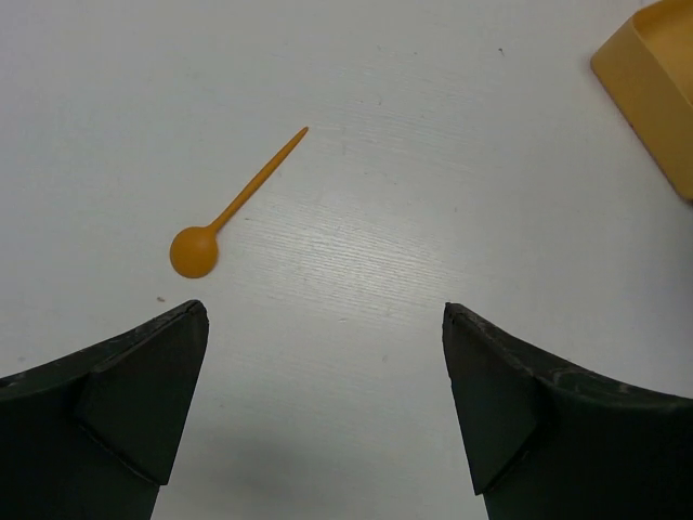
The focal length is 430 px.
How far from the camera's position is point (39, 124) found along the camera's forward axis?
385 mm

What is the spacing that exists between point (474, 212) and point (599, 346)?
0.549 feet

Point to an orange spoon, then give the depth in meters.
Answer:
(200, 247), 0.363 meters

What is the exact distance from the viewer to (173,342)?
0.12 metres

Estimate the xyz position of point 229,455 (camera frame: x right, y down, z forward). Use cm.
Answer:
(-9.0, 15.8, 34.9)

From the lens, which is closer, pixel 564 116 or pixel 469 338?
pixel 469 338

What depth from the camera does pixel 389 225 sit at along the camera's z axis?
39.2 cm

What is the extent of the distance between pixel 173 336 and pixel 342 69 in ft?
1.20

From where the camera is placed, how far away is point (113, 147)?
1.265 feet

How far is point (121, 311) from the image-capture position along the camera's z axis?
36.2cm

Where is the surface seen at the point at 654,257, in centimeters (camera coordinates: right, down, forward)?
(30.7, -0.7, 40.8)

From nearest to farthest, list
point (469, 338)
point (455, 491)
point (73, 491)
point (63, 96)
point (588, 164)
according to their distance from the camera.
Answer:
point (73, 491), point (469, 338), point (455, 491), point (63, 96), point (588, 164)

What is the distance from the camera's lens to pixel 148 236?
0.38 m

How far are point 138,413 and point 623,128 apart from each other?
50.2 centimetres

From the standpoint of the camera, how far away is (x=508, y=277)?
0.39 metres

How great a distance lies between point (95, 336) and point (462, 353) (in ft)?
1.11

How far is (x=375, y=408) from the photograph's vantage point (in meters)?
0.36

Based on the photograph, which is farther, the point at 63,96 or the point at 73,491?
the point at 63,96
